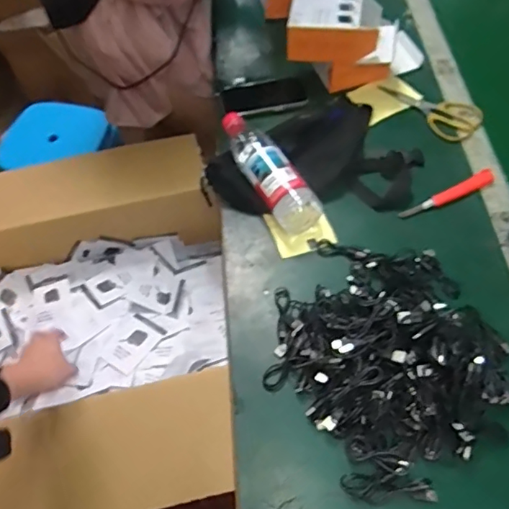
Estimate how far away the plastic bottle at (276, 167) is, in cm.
77.7
